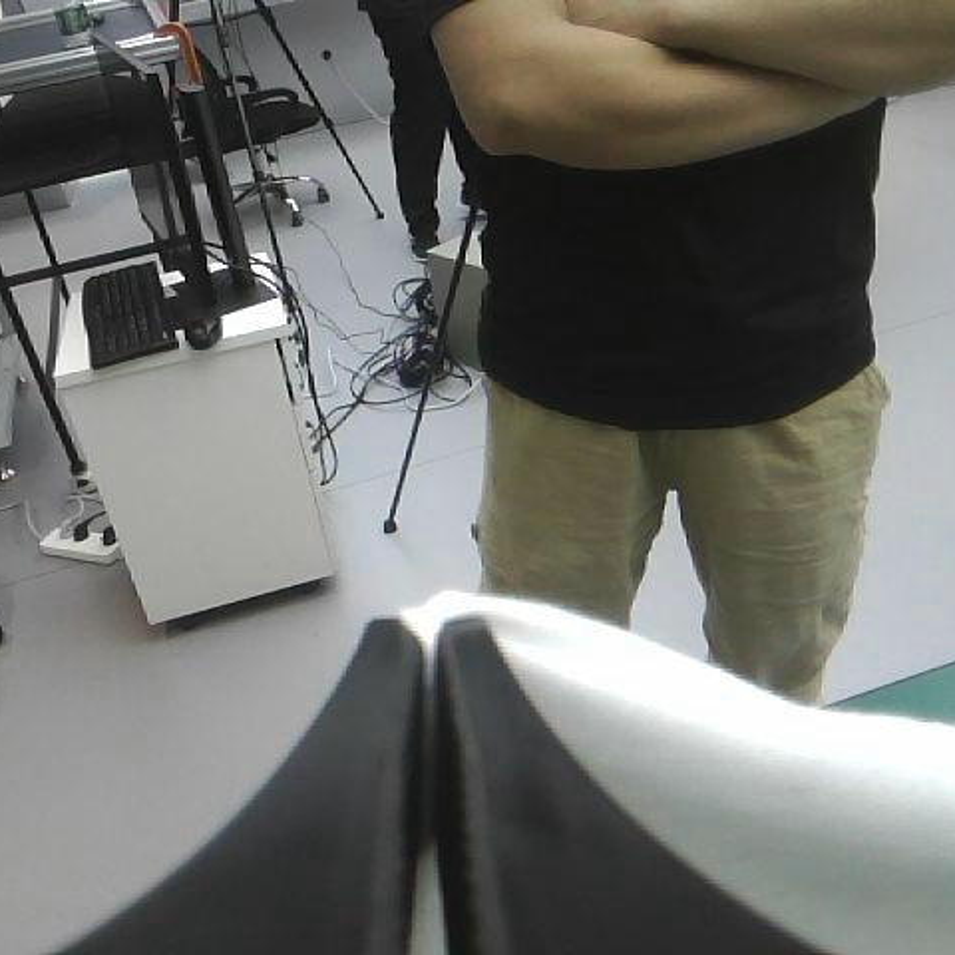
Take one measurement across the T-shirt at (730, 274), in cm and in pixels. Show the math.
Actual size ≈ 33.8 cm
Opposite edges: (484, 308), (875, 255)
Apparent size = √((875 - 484)² + (308 - 255)²) = 395 px
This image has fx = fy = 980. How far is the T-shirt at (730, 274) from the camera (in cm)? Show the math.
Depth = focal length · actual size / apparent size = 980 · 33.8 / 395 = 83.9 cm
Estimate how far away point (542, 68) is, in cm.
64.0
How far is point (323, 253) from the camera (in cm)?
355.9
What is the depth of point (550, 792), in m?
0.079
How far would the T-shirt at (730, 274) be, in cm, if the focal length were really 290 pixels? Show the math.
Depth = focal length · actual size / apparent size = 290 · 33.8 / 395 = 24.8 cm
